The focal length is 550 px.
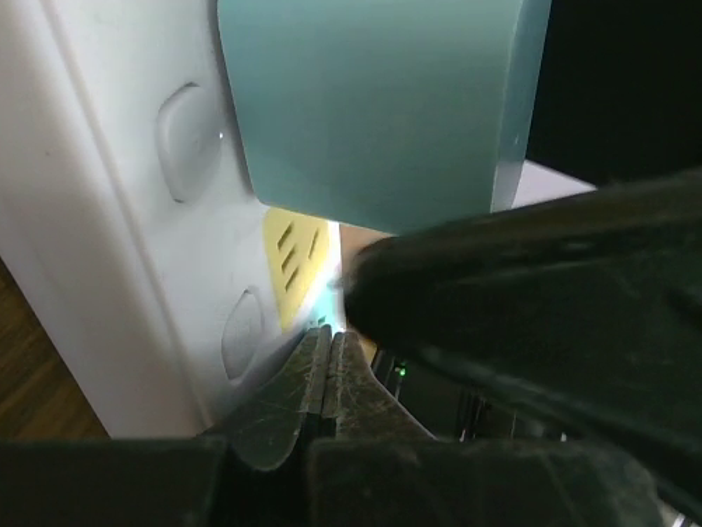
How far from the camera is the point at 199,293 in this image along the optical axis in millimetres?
90

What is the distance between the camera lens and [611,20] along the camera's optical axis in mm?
100

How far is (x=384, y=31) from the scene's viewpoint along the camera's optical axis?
0.071 m

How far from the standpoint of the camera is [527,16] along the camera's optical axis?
69 mm

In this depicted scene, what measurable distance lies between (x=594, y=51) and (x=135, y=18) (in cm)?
8.3

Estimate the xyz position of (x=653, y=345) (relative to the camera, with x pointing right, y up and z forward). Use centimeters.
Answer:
(3.6, -1.0, 6.5)

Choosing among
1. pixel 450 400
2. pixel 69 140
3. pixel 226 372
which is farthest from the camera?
pixel 450 400

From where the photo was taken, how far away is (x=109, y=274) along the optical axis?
7.7 cm

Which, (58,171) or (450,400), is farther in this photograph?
(450,400)

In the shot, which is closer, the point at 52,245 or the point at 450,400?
the point at 52,245

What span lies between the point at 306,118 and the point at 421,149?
1.8cm

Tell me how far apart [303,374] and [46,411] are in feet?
0.156

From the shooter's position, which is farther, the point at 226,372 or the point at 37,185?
the point at 226,372

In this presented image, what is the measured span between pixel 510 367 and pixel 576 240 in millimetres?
21

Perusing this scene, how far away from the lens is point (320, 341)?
0.132 meters

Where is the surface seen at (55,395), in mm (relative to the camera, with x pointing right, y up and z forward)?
(-55, -25, 101)

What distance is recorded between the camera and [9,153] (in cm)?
6.7

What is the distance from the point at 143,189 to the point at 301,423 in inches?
1.62

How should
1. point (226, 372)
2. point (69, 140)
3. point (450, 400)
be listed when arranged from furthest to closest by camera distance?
point (450, 400), point (226, 372), point (69, 140)

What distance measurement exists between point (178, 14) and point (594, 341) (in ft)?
0.221

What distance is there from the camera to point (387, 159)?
0.269 feet

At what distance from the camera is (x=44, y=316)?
3.65 inches

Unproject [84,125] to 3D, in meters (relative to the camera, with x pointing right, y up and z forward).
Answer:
(-0.030, 0.016, 0.062)
